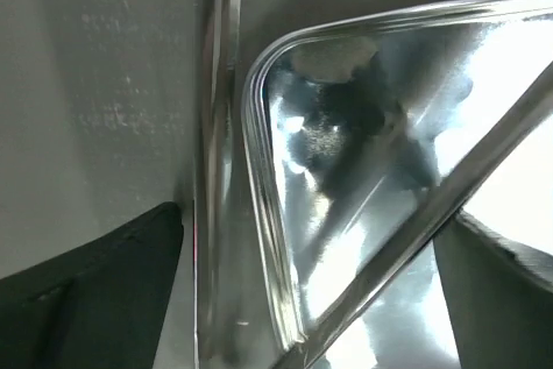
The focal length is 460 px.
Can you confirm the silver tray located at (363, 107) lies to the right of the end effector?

yes

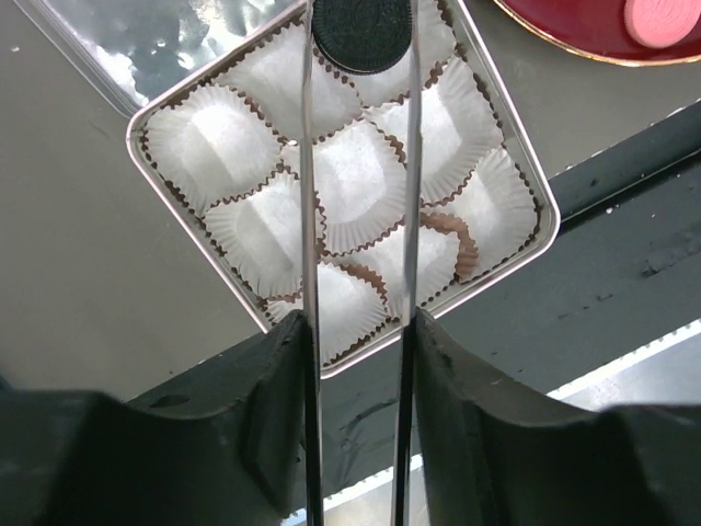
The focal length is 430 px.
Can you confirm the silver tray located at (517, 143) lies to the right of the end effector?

yes

